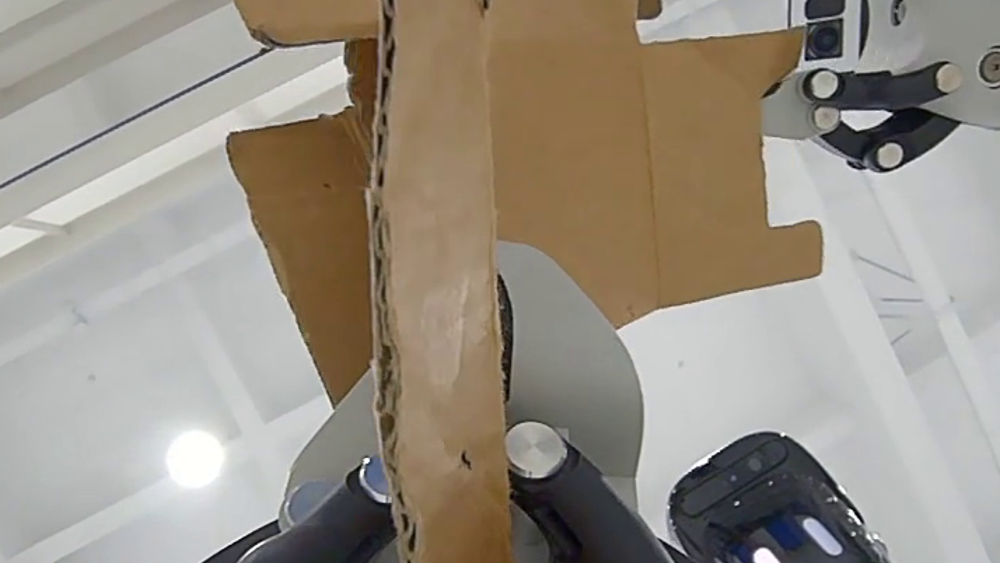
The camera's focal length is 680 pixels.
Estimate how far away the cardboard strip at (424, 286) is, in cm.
8.4
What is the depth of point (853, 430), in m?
3.96
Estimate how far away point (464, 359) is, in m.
0.08
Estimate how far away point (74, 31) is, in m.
3.33
